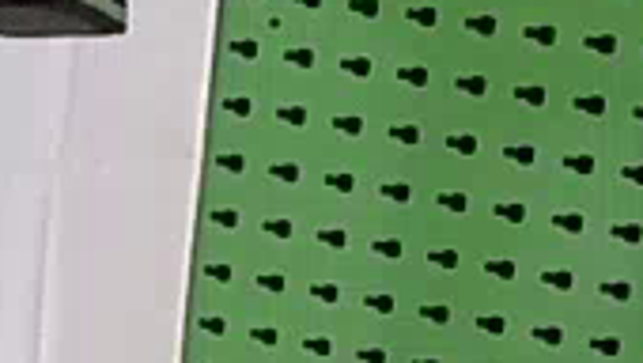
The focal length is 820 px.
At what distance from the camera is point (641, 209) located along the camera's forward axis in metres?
0.673

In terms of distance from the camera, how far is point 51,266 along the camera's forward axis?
589mm

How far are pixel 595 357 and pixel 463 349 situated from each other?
0.393 feet

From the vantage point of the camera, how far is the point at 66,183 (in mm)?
589

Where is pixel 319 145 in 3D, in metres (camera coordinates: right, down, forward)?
(0.002, -0.032, 0.755)

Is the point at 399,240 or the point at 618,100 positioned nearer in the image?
the point at 618,100

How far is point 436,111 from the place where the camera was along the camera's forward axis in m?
0.720

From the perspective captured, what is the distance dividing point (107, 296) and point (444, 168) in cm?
29.5

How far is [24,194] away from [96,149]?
8.1 cm

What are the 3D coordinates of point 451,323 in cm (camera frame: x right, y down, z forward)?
(11.9, 12.9, 73.1)

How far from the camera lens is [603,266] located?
0.686m

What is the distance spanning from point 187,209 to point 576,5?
39.3 centimetres

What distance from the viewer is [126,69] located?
0.641 metres

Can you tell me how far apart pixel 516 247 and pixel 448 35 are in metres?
0.195

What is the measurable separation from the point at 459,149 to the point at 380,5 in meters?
0.143

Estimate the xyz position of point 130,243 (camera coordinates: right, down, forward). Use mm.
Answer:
(-148, 51, 690)

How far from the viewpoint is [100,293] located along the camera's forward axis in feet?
2.149

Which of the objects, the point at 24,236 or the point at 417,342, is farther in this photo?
the point at 417,342

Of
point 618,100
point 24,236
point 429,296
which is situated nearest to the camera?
point 24,236

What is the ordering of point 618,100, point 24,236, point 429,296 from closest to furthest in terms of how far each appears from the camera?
point 24,236 < point 618,100 < point 429,296

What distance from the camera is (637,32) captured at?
66.2 cm

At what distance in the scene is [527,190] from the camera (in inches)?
27.62
